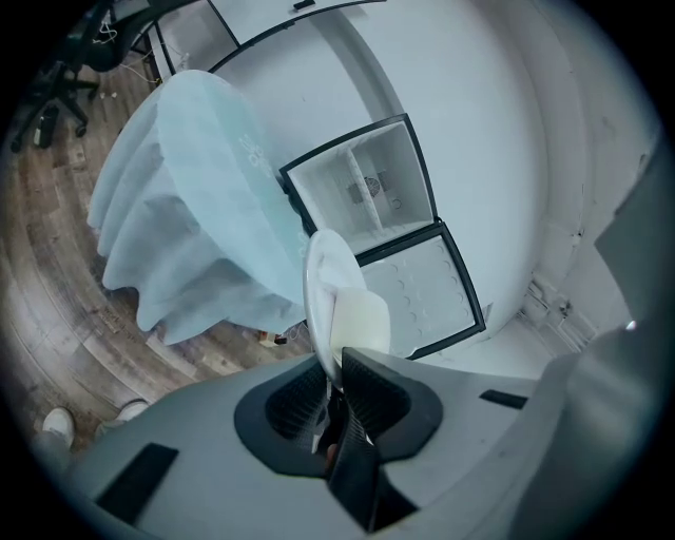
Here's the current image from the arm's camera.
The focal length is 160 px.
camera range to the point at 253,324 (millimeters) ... 363
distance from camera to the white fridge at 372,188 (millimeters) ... 657
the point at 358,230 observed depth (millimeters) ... 756
